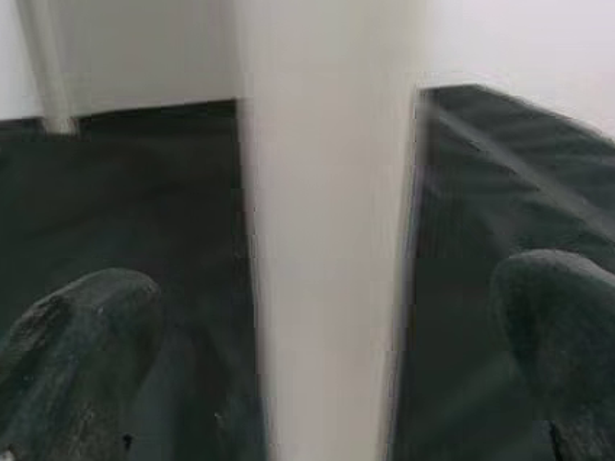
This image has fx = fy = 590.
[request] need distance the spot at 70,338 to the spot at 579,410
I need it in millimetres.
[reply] 64
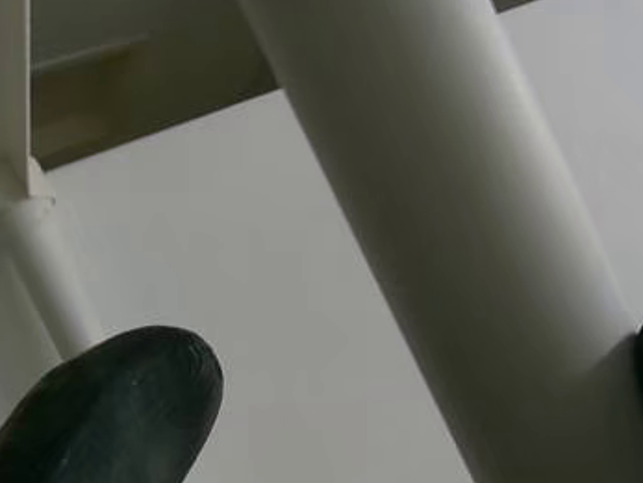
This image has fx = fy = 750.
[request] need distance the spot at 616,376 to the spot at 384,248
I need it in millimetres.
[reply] 32
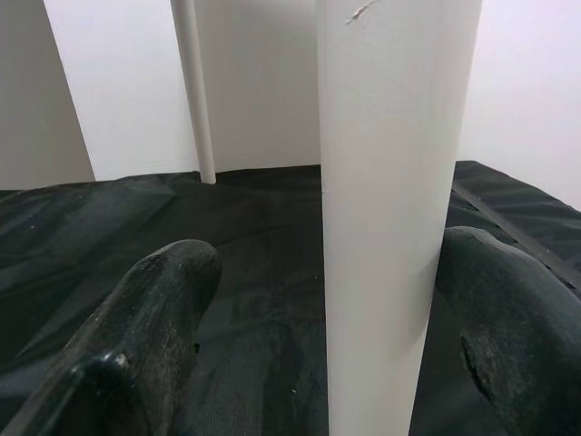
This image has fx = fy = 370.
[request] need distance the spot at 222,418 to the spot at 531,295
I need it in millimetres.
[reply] 230
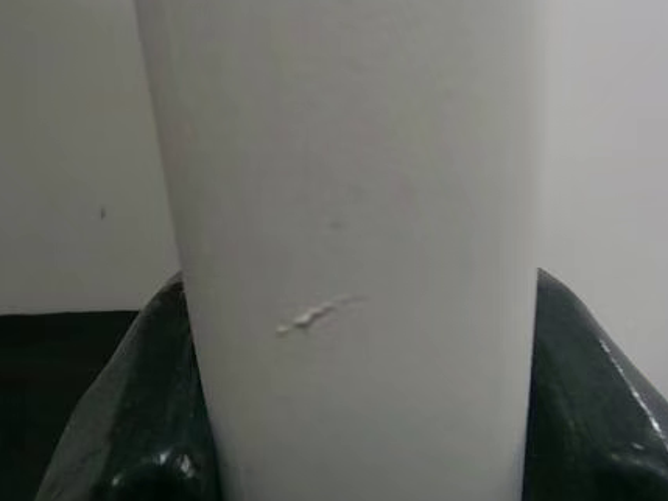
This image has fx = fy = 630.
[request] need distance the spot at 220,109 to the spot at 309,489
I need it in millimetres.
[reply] 37
